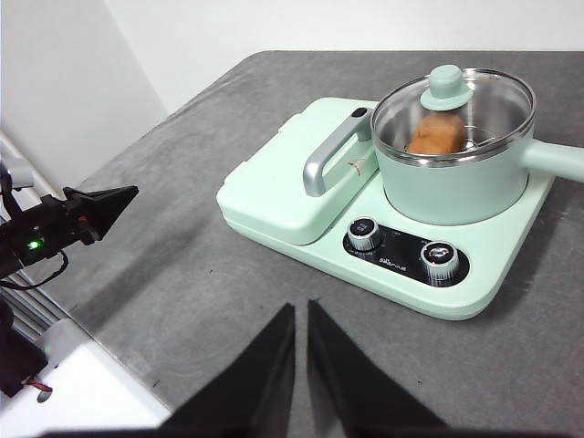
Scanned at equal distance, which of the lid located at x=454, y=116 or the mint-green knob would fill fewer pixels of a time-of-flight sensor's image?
the mint-green knob
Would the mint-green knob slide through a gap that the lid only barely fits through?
yes
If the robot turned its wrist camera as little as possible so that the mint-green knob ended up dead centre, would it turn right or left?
right
